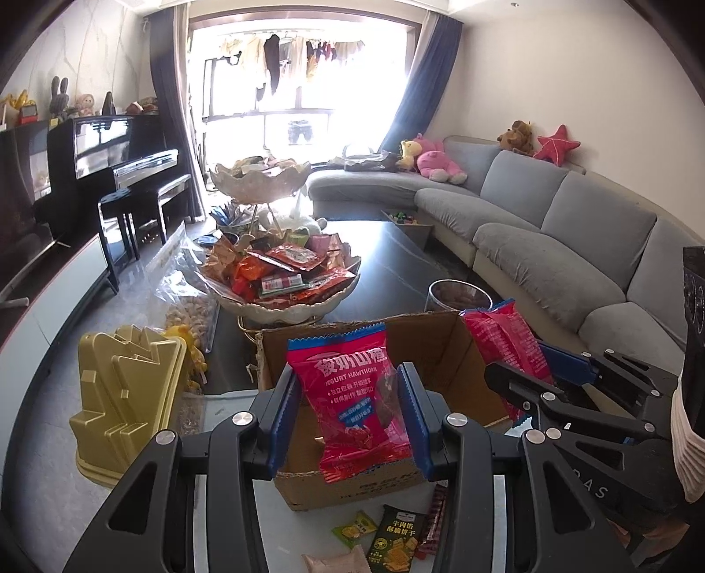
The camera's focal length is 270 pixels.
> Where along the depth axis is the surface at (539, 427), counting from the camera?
Around 3.4 inches.
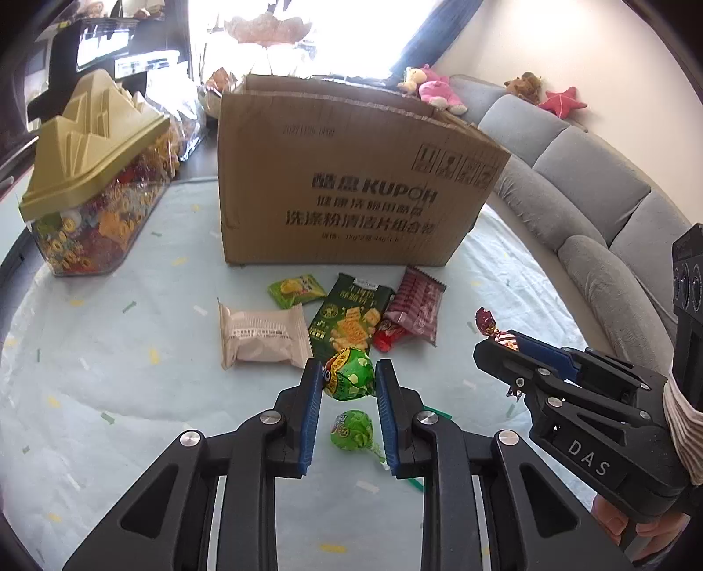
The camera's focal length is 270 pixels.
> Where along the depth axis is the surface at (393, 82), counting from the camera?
Around 65.8 inches.
